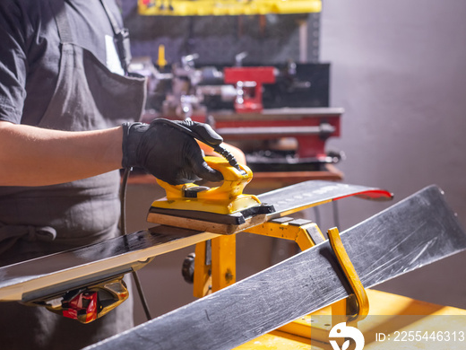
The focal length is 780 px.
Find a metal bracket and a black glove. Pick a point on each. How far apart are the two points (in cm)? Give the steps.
Metal bracket: at (352, 281), depth ≈ 128.5 cm
Black glove: at (169, 150), depth ≈ 117.2 cm
Difference across the image ≈ 36.5 cm
Depth difference = 128.5 − 117.2 = 11.3 cm
Straight-line distance = √(difference across the image² + depth difference²) = √(36.5² + 11.3²) = 38.2 cm
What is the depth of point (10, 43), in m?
1.28
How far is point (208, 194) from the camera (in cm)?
124.5
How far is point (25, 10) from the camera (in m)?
1.34
